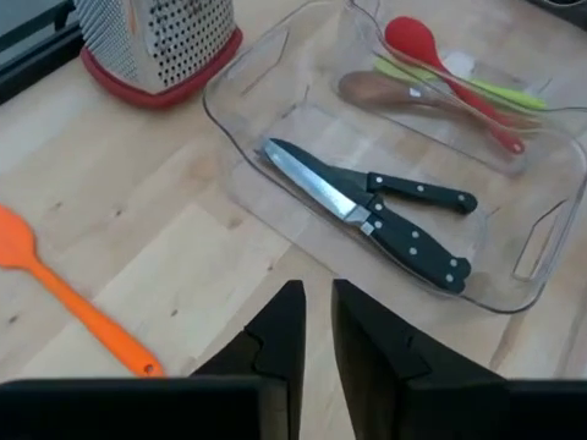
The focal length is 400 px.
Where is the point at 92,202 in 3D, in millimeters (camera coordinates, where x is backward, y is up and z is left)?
(-332, 15, 172)

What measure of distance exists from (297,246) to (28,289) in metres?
0.214

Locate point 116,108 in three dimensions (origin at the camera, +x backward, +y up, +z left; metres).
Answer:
(-0.379, 0.109, 0.172)

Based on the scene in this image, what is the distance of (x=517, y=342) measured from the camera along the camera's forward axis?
1.100 feet

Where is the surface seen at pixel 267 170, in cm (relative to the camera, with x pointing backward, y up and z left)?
(-37.3, 4.6, 2.5)

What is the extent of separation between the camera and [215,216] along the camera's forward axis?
1.130ft

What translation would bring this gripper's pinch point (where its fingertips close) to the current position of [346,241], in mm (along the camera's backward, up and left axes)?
(-244, 1, -41)

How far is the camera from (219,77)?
1.351ft

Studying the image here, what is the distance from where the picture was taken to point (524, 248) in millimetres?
378

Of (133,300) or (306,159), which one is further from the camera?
(306,159)

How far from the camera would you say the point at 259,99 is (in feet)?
1.348

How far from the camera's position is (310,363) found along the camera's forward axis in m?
0.302

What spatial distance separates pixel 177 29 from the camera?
33.6 centimetres

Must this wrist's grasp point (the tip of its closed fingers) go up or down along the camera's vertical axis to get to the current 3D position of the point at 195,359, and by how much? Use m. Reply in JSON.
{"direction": "down", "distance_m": 0.084}

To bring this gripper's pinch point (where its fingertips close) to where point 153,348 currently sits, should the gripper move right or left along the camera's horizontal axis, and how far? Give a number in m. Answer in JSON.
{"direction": "left", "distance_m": 0.110}

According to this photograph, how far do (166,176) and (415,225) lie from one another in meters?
0.226

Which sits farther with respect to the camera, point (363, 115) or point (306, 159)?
point (363, 115)

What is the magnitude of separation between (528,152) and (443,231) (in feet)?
0.504

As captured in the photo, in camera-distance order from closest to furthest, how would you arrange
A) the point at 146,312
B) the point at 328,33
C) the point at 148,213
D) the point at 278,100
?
the point at 146,312 → the point at 148,213 → the point at 278,100 → the point at 328,33

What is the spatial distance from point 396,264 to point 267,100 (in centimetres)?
21.0

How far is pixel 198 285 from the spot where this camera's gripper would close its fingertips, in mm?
224

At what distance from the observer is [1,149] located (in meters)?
0.340

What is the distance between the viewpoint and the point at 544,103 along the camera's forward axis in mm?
470

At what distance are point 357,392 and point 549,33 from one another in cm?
62.7

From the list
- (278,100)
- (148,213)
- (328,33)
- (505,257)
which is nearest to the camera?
(148,213)

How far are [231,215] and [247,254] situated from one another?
3.9 centimetres

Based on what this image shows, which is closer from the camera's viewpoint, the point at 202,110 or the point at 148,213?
the point at 148,213
